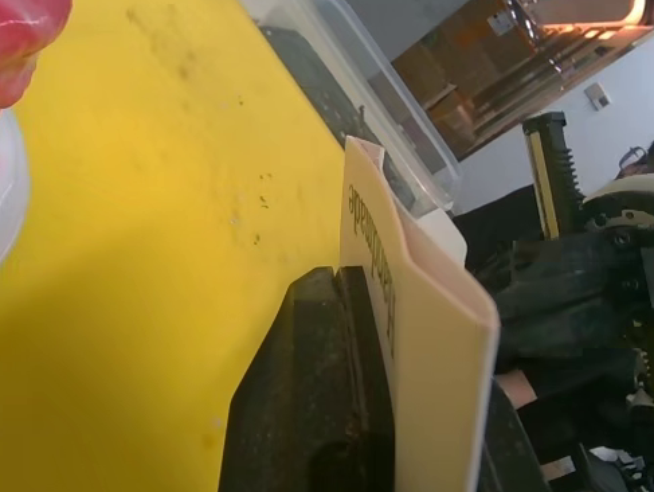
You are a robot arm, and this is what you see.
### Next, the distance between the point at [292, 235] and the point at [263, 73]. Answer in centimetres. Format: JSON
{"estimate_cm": 14.7}

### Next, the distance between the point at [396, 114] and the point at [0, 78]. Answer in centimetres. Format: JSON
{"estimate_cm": 45.2}

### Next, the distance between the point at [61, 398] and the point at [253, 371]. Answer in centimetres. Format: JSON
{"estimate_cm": 8.5}

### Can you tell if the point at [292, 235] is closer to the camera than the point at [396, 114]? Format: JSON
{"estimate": true}

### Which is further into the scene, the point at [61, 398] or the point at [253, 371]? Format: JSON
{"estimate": "point at [61, 398]"}

